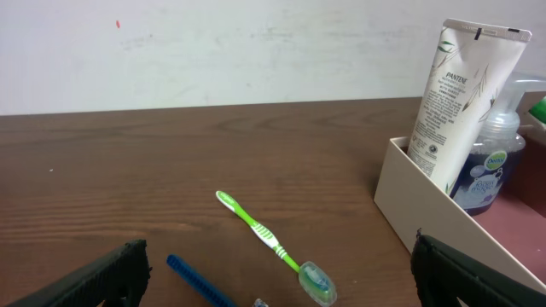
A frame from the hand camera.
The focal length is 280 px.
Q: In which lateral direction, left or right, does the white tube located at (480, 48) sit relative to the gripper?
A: right
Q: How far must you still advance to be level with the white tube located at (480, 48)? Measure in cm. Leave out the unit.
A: 15.1
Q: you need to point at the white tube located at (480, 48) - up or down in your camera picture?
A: up
